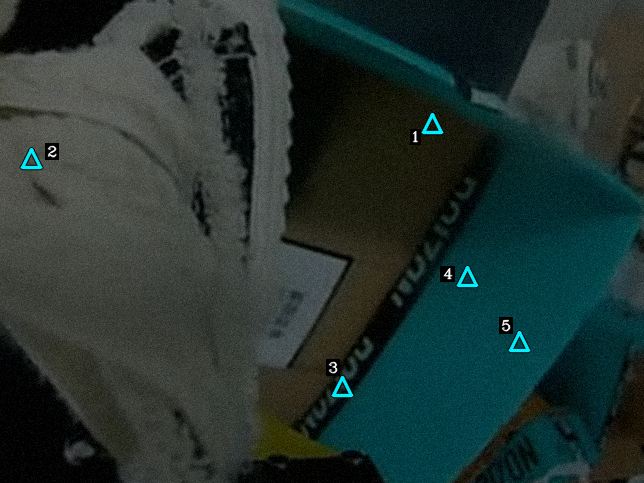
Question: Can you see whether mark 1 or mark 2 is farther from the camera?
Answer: Mark 1

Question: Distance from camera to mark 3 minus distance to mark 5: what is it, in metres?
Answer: About 0.115 m

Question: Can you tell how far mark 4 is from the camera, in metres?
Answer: About 0.374 m

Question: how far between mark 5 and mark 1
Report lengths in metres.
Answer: About 0.163 m

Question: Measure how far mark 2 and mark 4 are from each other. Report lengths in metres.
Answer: About 0.350 m

